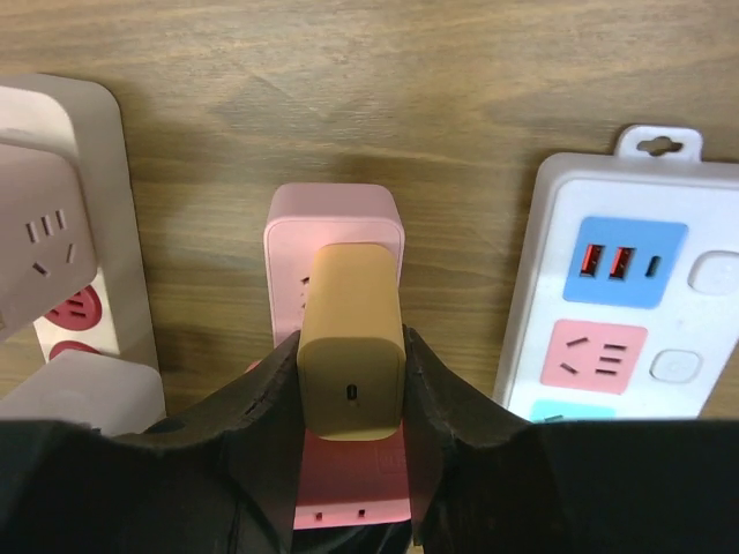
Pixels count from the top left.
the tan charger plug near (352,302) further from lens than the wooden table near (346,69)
No

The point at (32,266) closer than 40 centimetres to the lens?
Yes

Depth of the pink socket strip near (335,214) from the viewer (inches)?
I'd say 5.6 inches.

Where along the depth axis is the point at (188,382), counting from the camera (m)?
0.273 metres from the camera.

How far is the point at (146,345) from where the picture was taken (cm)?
The camera is 24.8 centimetres from the point at (146,345).

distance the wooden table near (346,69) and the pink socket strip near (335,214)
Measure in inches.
They're about 2.6 inches apart.

